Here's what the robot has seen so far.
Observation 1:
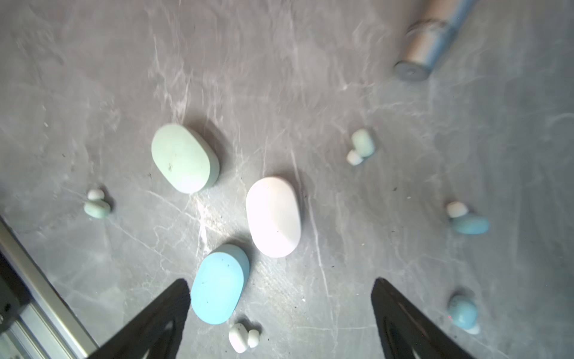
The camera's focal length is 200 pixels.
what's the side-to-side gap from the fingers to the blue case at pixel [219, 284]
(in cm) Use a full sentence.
Relative to the jaws, the side-to-side position of the blue case at pixel [219, 284] is 4.8 centimetres to the left.

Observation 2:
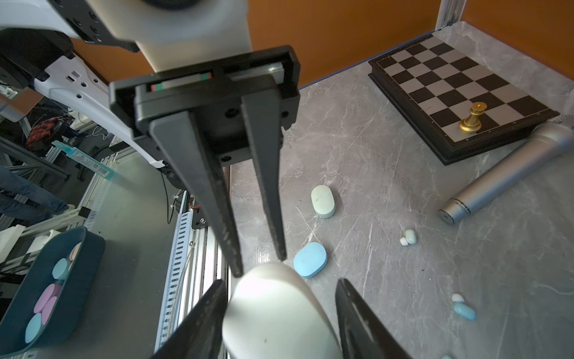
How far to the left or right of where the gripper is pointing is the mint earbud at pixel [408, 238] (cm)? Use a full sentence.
For the fingers to line up with the mint earbud at pixel [408, 238], the hand should shift 20.2 centimetres to the right.

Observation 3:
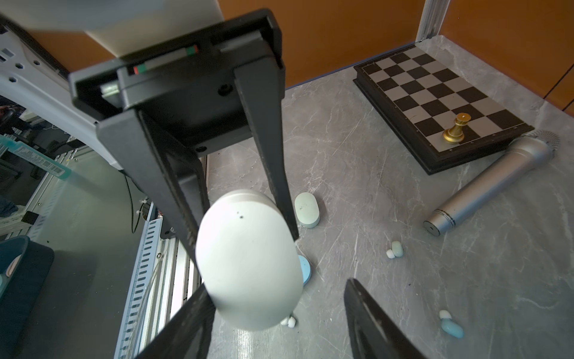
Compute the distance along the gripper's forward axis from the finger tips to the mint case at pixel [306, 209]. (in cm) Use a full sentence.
The approach depth from the fingertips to the mint case at pixel [306, 209] is about 22.7 centimetres.

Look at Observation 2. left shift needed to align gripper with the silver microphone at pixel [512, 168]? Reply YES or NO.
NO.

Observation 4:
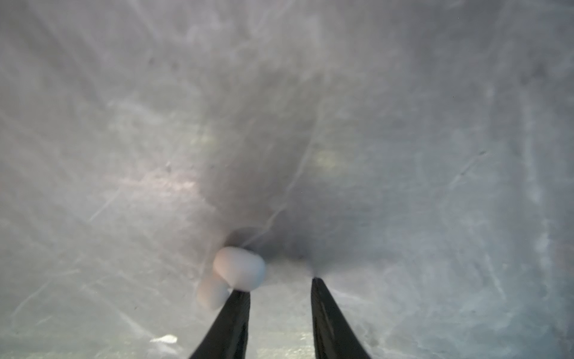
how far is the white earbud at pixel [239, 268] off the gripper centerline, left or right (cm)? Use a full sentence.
The sideways correction needed to align the end effector with the white earbud at pixel [239, 268] is 1.7 centimetres to the left.

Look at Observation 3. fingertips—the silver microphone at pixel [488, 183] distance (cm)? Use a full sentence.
The silver microphone at pixel [488, 183] sits 37.5 centimetres from the gripper's fingertips.

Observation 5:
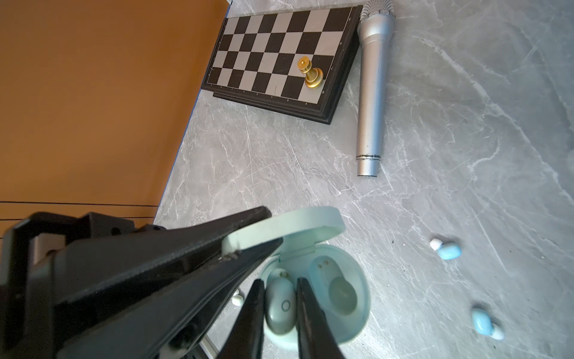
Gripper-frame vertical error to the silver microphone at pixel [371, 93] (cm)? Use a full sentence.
The vertical component of the silver microphone at pixel [371, 93]'s offset from the gripper axis, in the wrist image, is 5.6 centimetres up.

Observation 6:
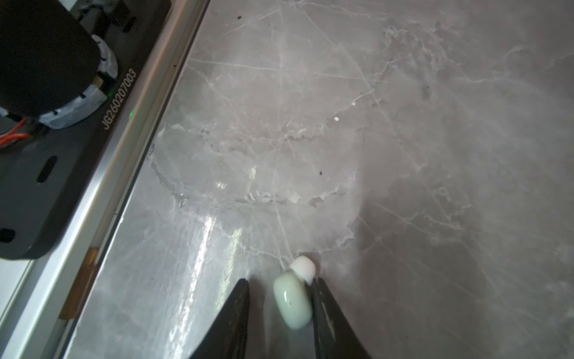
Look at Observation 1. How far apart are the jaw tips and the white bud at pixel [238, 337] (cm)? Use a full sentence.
The distance separating the white bud at pixel [238, 337] from the fingertips is 12.2 centimetres.

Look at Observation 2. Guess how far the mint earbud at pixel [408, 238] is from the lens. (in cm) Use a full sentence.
From where the picture was taken, the mint earbud at pixel [408, 238] is about 31.2 centimetres away.

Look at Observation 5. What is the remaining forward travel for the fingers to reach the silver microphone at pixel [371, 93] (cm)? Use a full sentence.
Ignoring sideways offset, the silver microphone at pixel [371, 93] is ahead of the fingertips along the tool axis by 22.4 centimetres.

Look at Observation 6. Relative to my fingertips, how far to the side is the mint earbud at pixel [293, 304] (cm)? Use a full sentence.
Lining my fingers up with the mint earbud at pixel [293, 304] takes a sideways move of 0.7 centimetres to the right.

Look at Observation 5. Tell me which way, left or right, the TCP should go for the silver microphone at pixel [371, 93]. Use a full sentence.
With the gripper as reference, the silver microphone at pixel [371, 93] sits to the right.

